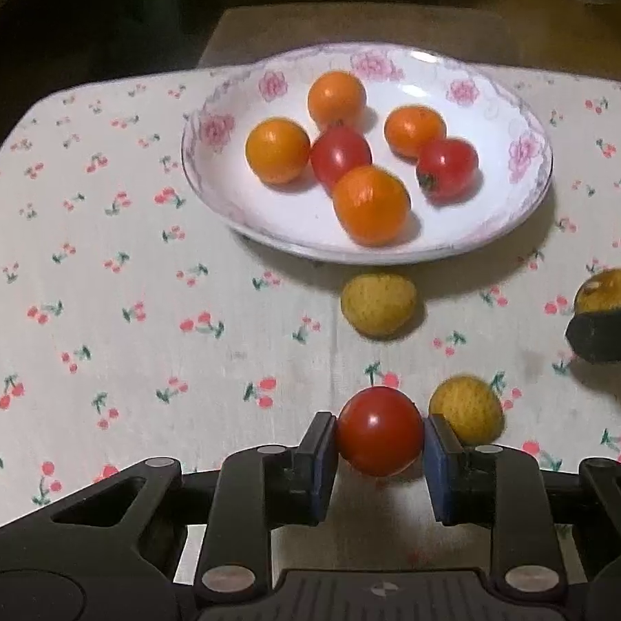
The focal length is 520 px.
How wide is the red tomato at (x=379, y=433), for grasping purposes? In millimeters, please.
26
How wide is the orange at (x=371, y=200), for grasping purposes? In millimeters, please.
31
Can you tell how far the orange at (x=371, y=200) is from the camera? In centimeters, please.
21.0
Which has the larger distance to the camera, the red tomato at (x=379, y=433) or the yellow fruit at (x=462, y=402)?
yellow fruit
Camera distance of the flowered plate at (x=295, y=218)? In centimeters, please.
23.7
